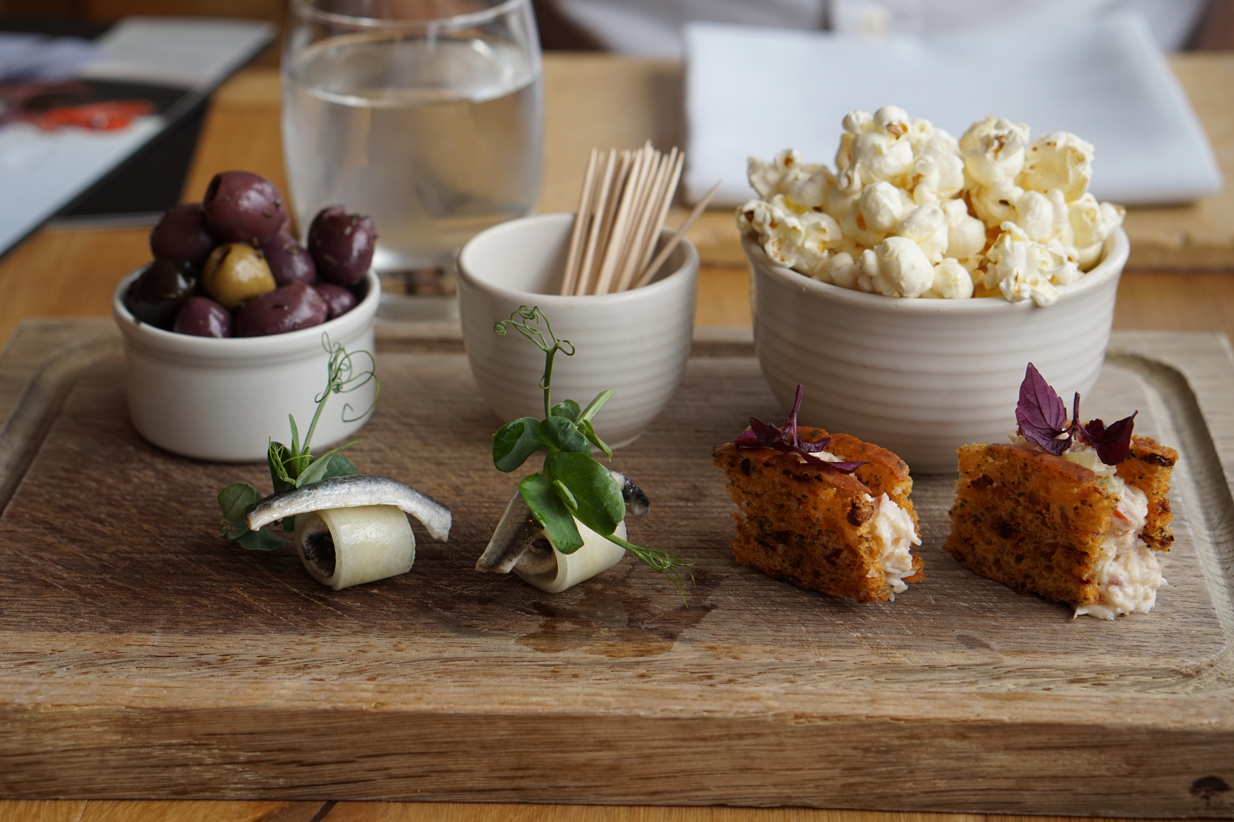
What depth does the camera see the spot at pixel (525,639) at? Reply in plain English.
Roughly 45.7 centimeters.
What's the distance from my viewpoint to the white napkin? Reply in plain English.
Approximately 79.1 centimeters.
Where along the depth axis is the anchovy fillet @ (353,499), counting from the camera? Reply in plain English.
46.6 centimeters from the camera.
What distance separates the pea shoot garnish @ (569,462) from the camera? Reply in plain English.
Looks like 45.8 centimeters.
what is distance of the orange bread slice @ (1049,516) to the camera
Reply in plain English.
46.0 centimeters.
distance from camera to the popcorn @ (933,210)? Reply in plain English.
The camera is 48.0 centimeters from the popcorn @ (933,210).
